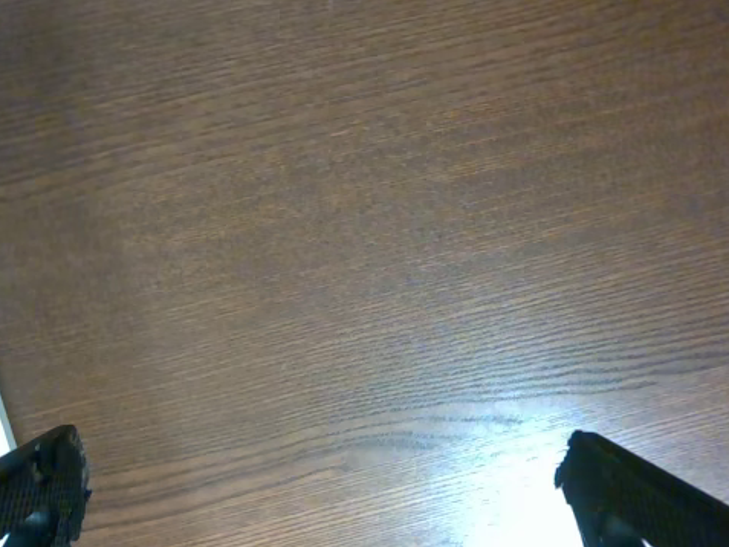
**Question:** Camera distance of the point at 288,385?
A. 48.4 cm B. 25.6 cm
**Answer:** B.

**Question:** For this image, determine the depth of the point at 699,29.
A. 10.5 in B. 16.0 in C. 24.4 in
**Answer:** A.

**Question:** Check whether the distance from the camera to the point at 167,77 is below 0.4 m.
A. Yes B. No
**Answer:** A.

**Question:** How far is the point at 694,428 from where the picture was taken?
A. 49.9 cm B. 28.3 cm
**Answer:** B.

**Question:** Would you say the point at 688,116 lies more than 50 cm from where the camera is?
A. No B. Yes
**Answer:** A.

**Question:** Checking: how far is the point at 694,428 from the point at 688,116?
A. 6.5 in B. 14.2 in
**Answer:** A.

